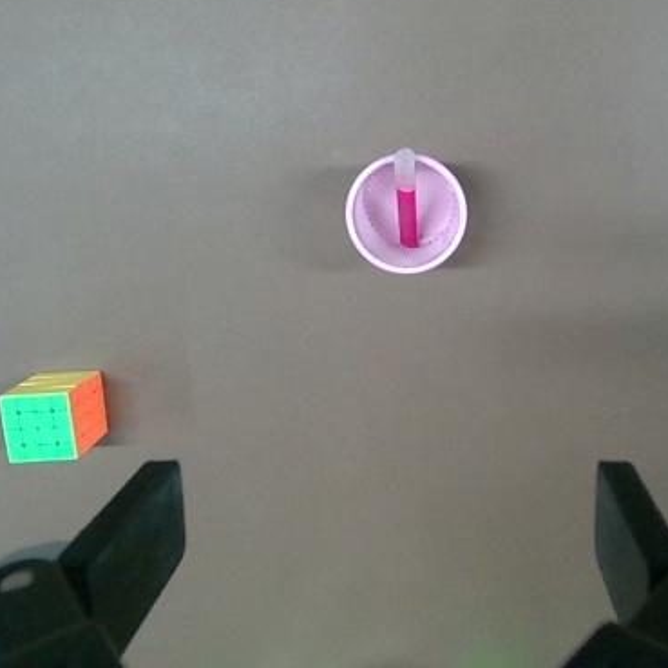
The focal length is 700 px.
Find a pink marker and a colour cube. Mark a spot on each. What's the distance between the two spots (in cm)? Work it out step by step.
Pink marker: pixel (406, 162), depth ≈ 50.8 cm
Colour cube: pixel (57, 413), depth ≈ 58.0 cm
Difference across the image ≈ 35.6 cm
Depth difference = 58.0 - 50.8 = 7.2 cm
Total distance = √(difference across the image² + depth difference²) = √(35.6² + 7.2²) = 36.3 cm
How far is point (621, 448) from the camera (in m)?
0.649
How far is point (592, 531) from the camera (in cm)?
66.1
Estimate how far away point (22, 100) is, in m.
0.602
